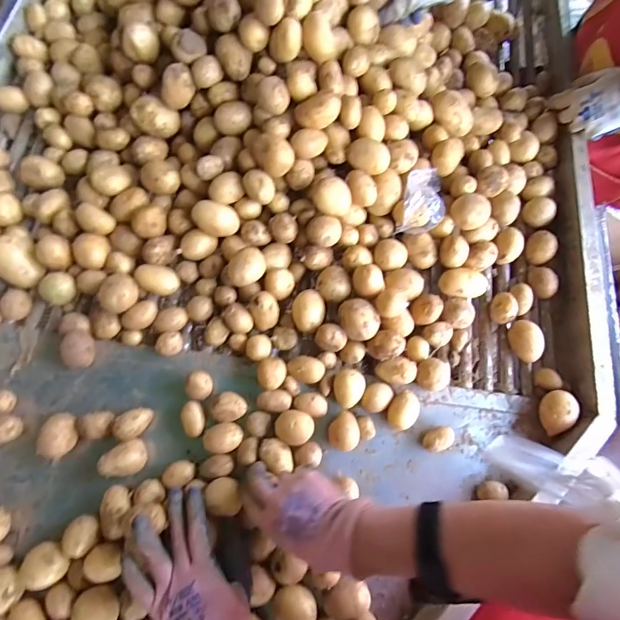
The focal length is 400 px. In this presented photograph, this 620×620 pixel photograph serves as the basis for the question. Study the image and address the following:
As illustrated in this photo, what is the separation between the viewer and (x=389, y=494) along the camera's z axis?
507 millimetres

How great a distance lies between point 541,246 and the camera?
608 mm

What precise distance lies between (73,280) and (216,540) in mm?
392

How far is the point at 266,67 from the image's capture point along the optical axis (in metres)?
0.567

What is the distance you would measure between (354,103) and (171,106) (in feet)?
0.879

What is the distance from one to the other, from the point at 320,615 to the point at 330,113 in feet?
2.028

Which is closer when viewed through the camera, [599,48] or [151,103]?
[151,103]

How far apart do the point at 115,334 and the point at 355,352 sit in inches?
12.95

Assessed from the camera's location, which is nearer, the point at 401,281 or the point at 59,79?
the point at 401,281

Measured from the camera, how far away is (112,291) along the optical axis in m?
0.516

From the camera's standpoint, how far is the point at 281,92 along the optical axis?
536 mm

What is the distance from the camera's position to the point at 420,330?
0.570m

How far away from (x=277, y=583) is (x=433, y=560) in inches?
8.41

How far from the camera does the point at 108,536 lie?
45.5cm

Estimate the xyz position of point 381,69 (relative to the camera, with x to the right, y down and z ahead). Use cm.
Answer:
(10.6, -35.5, 58.5)

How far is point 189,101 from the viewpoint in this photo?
58.3 cm

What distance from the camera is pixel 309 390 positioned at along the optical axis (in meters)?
0.546

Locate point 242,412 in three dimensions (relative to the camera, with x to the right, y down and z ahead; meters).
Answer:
(-0.088, 0.132, 0.510)

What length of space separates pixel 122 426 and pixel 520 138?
0.741 m

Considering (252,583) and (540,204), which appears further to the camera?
(540,204)

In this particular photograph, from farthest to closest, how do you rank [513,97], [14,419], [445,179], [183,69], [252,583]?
1. [513,97]
2. [445,179]
3. [183,69]
4. [14,419]
5. [252,583]

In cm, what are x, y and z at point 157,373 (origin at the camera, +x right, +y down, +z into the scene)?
(-20.9, 8.7, 54.1)

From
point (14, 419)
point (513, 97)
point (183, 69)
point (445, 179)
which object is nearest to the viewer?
point (14, 419)
